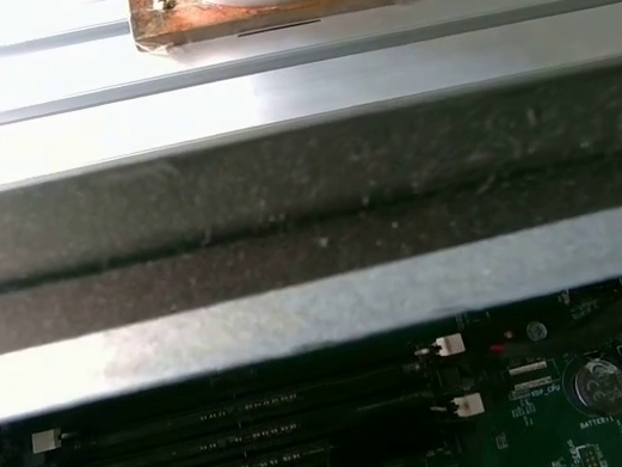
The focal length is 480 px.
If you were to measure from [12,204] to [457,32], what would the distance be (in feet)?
0.851

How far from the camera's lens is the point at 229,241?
3.9 centimetres

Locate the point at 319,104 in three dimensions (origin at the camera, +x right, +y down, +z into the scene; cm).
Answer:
(0.4, -6.5, 23.9)

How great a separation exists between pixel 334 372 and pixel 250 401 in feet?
0.106

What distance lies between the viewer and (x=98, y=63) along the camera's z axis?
0.794 ft

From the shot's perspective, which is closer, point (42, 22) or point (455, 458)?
point (455, 458)

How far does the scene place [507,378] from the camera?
0.584 feet

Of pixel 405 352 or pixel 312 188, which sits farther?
pixel 405 352

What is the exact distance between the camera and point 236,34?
0.806 feet

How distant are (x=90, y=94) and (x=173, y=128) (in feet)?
0.160

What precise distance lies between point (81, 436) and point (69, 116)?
156 millimetres

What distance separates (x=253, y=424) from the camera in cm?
16.6

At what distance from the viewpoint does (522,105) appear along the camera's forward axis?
0.042 m

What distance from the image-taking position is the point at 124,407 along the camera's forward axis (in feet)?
0.543

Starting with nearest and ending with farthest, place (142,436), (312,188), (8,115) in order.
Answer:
(312,188), (142,436), (8,115)

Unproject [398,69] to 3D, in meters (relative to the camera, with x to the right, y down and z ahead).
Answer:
(0.045, -0.084, 0.246)

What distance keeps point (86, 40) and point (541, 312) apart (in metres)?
0.255

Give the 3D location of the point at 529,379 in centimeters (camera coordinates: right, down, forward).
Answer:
(8.2, 5.5, 17.9)

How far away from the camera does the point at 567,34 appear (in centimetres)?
25.5

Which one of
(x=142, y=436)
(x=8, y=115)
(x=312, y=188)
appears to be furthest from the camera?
(x=8, y=115)

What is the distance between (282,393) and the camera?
0.170m

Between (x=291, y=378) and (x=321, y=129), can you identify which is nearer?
(x=321, y=129)

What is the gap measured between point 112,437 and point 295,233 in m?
0.158
